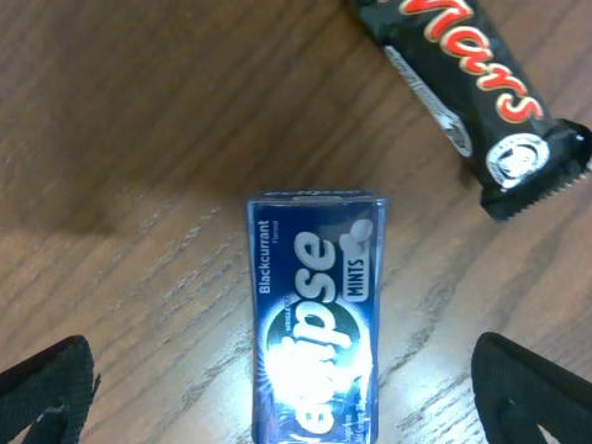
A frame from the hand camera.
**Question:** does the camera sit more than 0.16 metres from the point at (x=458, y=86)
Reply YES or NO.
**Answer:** NO.

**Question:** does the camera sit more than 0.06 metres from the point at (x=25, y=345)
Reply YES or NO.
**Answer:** YES.

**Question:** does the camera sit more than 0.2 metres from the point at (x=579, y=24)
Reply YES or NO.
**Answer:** NO.

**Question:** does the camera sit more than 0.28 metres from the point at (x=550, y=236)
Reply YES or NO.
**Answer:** NO.

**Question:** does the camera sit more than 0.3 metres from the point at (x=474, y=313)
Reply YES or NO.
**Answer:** NO.

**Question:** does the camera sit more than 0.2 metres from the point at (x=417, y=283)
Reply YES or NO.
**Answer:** NO.

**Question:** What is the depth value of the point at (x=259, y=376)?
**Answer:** Around 0.116 metres.

